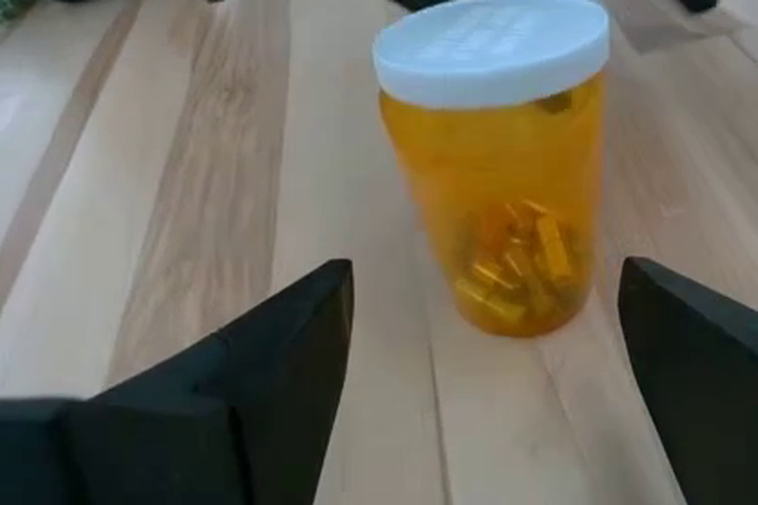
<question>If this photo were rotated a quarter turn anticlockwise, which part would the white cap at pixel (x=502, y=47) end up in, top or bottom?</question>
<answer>Top</answer>
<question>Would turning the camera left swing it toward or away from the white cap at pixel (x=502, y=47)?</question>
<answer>Away from</answer>
